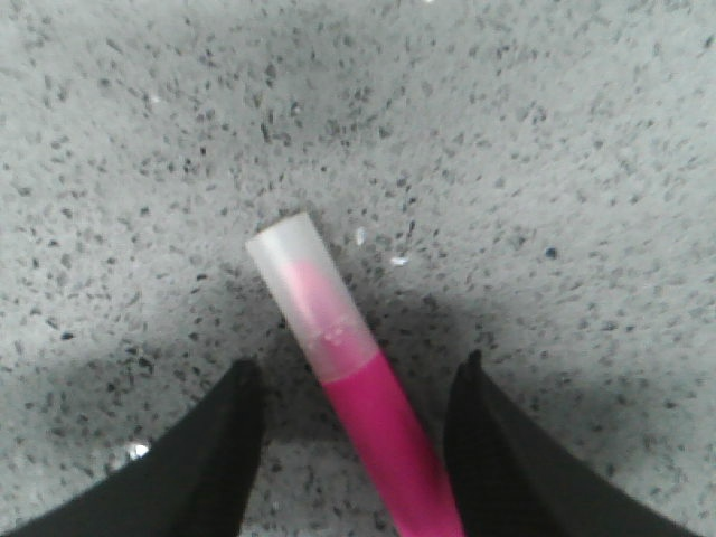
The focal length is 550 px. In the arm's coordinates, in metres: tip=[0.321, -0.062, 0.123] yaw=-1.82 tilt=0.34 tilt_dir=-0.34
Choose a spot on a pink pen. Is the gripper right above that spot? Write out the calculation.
Pink pen: pixel (297, 267)
Spot straight below the gripper: (356, 401)
Offset right in the image: about -0.013 m
Offset up in the image: about 0.028 m
Image right, in the arm's axes = (cos(yaw), sin(yaw)) = (cos(-1.82), sin(-1.82)) = (-0.247, -0.969)
Image up, in the arm's axes = (-sin(yaw), cos(yaw)) = (0.969, -0.247)
Move = offset right * image right + offset up * image up = -0.013 * (-0.247, -0.969) + 0.028 * (0.969, -0.247) = (0.030, 0.006) m
New position = tip + move = (0.321, -0.062) + (0.030, 0.006) = (0.351, -0.056) m
Distance to move = sqrt(0.030^2 + 0.006^2) = 0.031 m
Lined up (within 0.02 m)? 0.031 >= 0.02, so no
